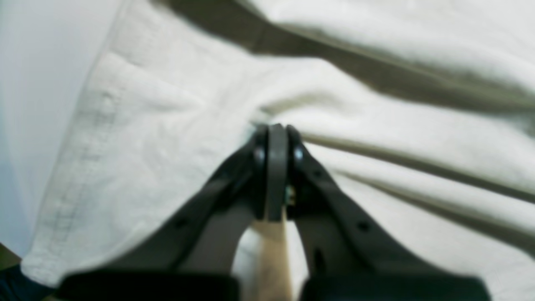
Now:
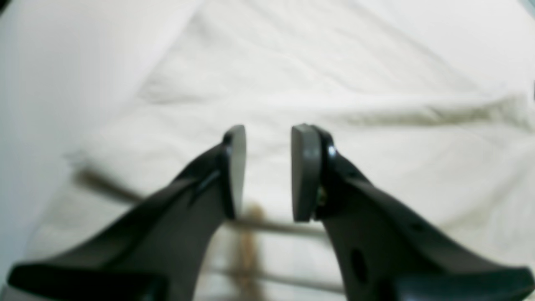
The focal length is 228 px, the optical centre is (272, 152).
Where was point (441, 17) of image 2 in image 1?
out of view
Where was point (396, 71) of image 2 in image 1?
out of view
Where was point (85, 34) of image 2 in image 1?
out of view
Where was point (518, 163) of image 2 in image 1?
out of view
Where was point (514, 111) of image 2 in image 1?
out of view
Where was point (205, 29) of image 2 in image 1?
out of view
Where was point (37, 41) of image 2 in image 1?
out of view
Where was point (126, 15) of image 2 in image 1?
out of view
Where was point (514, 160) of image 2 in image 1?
out of view
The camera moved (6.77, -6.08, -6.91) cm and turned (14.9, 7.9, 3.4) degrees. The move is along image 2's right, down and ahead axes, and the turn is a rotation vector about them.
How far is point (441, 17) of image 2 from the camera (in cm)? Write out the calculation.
Match in image 1: out of view, so can't triangulate
Depth ≈ 26.9 cm
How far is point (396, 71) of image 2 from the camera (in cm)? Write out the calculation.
Match in image 1: out of view, so can't triangulate
Depth ≈ 24.3 cm
